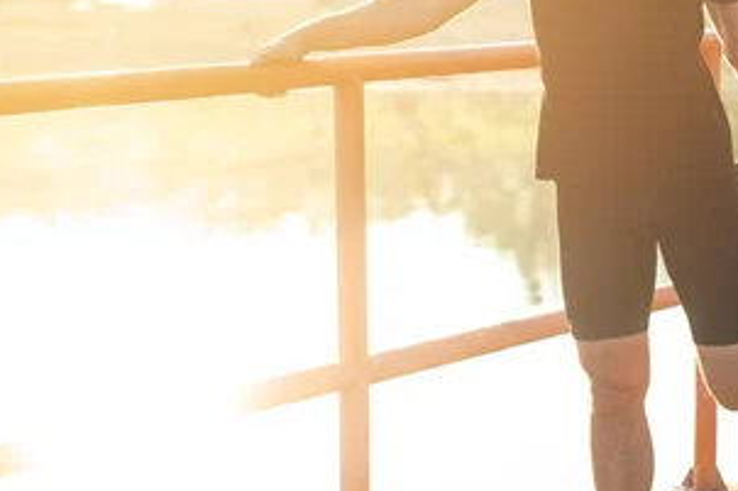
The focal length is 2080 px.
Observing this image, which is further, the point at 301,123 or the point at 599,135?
the point at 301,123

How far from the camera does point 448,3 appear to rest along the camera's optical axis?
3.50 m

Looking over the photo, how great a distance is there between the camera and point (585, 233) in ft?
11.6

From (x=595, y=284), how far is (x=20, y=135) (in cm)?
2286

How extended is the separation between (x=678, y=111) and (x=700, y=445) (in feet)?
5.47

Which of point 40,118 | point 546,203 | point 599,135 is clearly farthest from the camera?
point 40,118

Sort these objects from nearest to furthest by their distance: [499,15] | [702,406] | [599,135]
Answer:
[599,135], [702,406], [499,15]

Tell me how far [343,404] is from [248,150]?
59.9 ft

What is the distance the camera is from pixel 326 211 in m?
16.8

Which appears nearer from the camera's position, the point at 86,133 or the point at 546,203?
the point at 546,203

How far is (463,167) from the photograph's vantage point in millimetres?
19956

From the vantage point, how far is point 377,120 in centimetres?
2565

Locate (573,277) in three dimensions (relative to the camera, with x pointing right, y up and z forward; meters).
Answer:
(0.35, -0.06, 3.58)

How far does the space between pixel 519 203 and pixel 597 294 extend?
13.9 meters

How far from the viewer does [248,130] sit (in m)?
24.9

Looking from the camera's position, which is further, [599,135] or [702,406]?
[702,406]

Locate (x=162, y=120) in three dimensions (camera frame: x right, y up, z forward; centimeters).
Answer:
(-266, 161, 2706)

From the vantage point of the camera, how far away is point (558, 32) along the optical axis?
3456 millimetres

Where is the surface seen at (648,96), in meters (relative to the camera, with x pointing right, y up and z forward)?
(0.46, 0.25, 3.44)

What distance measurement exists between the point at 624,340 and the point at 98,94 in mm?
989

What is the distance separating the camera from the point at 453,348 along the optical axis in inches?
159

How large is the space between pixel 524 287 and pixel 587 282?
9.69 metres

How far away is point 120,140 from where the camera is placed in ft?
78.5
